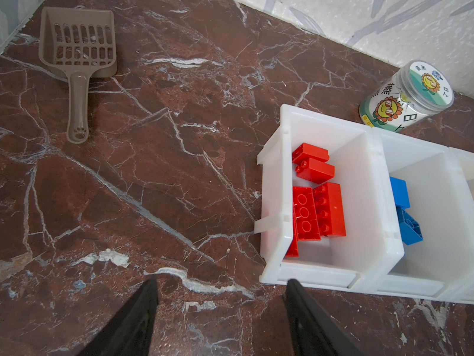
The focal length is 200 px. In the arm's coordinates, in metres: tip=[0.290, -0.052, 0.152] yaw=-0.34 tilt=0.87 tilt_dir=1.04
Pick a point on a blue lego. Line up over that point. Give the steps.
Blue lego: pixel (398, 184)
Spot straight below the gripper: (190, 275)
Error right in the picture ≈ 0.289 m
Error up in the picture ≈ 0.107 m
Picture right, in the arm's axes = (cos(yaw), sin(yaw)) = (cos(-0.34), sin(-0.34)) = (0.943, -0.333)
Picture up, in the arm's axes = (-sin(yaw), cos(yaw)) = (0.333, 0.943)
Move = error right × picture right + error up × picture up = 0.289 × (0.943, -0.333) + 0.107 × (0.333, 0.943) = (0.308, 0.005) m
New position = tip + move = (0.290, -0.052) + (0.308, 0.005) = (0.598, -0.047) m
Length of the move = √(0.308² + 0.005²) = 0.308 m
Lined up already (within 0.02 m)? 0.308 ≥ 0.02, so no
